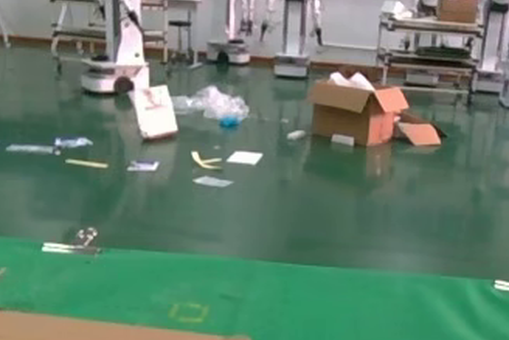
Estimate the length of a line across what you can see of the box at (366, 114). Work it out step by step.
Real span ≈ 60.1 cm
Endpoints: (314, 110), (395, 117)
Span in pixels = sqrt((395 - 314)^2 + (117 - 110)^2) = 81 px
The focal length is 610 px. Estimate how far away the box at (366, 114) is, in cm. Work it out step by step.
Distance from the camera = focal length * real span / span in pixels = 610 * 60.1 / 81 = 452.6 cm
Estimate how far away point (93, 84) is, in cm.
538.9
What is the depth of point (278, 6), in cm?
742.3
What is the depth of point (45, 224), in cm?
278.9
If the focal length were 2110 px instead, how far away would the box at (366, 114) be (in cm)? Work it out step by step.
Distance from the camera = focal length * real span / span in pixels = 2110 * 60.1 / 81 = 1565.6 cm
